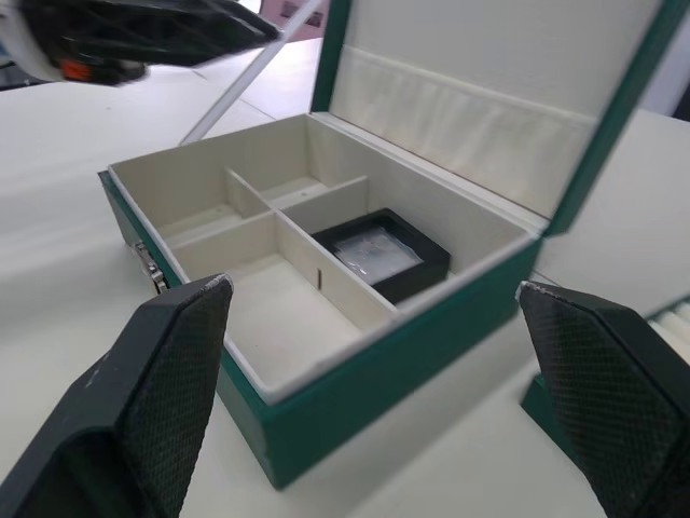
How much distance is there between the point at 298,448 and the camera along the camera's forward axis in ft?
0.550

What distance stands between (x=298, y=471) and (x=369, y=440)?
0.036 meters

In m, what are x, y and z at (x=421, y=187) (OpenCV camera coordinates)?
(0.051, -0.049, 0.277)

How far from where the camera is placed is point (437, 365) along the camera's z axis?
8.50 inches

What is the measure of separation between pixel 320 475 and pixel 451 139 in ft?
0.709

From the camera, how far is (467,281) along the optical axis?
19.3cm

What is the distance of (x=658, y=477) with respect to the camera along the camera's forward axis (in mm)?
61

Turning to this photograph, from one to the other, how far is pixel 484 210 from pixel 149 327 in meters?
0.213

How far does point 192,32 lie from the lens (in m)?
0.174

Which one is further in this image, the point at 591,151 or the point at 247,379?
the point at 591,151

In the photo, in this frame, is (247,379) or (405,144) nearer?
(247,379)

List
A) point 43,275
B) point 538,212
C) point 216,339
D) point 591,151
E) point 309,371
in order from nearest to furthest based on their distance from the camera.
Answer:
1. point 216,339
2. point 309,371
3. point 591,151
4. point 538,212
5. point 43,275

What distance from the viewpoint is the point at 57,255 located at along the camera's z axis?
0.298 m

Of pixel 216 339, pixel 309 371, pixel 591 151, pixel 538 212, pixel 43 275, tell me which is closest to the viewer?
pixel 216 339

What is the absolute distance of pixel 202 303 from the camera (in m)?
0.080

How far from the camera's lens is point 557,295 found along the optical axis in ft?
0.284

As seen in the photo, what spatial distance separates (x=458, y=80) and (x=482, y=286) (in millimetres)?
146

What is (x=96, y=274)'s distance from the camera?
283mm

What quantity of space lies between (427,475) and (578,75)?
0.211m

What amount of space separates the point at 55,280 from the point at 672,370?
0.323 metres

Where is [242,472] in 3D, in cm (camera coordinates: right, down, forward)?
(-4.4, 9.2, 18.5)

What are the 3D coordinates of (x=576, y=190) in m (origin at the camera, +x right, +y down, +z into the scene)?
(0.120, -0.037, 0.216)

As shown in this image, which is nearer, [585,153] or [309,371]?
[309,371]
